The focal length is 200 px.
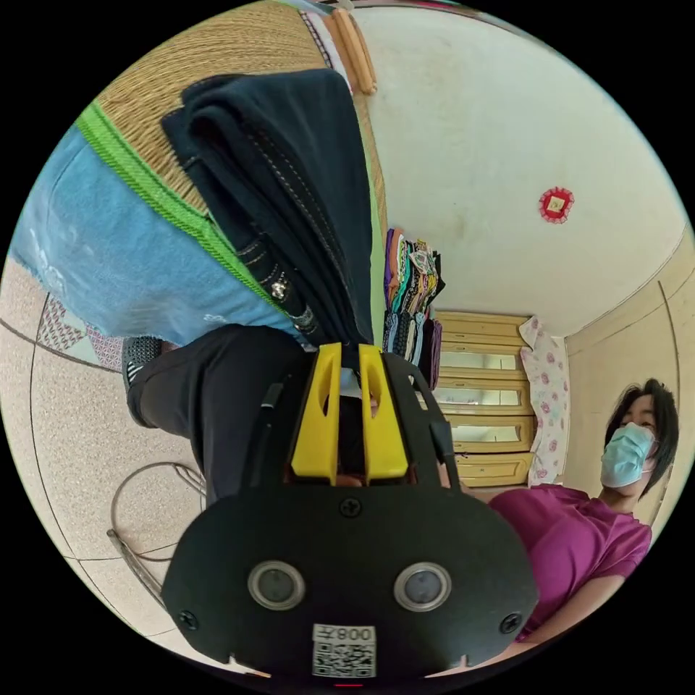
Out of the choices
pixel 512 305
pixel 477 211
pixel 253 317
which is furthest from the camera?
pixel 512 305

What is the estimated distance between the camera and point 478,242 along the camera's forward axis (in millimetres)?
1475

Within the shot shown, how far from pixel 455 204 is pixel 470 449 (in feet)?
8.477

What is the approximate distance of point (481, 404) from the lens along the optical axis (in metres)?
2.275

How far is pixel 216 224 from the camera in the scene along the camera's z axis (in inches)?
5.09

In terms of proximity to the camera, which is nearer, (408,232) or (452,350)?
(408,232)

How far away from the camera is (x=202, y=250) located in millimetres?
138

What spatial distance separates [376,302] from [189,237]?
1.140 metres

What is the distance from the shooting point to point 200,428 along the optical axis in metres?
0.246

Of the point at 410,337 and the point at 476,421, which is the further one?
the point at 476,421

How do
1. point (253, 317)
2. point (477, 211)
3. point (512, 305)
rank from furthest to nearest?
point (512, 305), point (477, 211), point (253, 317)

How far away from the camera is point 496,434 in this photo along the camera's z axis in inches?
82.75

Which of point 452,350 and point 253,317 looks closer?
point 253,317

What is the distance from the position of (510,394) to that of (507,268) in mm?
1607

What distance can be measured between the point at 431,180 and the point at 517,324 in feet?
7.852

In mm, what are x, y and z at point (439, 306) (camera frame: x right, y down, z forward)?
(1231, -661, 2632)

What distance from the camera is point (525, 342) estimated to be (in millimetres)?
2247

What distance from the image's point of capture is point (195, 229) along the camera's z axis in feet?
0.388

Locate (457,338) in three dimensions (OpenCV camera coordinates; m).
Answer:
(1.447, -0.215, 2.539)

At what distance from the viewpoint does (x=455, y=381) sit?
243.2cm

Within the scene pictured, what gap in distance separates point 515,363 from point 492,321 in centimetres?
66.8

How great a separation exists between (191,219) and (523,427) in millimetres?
3240

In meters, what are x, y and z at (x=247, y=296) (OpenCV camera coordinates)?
(-0.117, -0.065, 0.207)
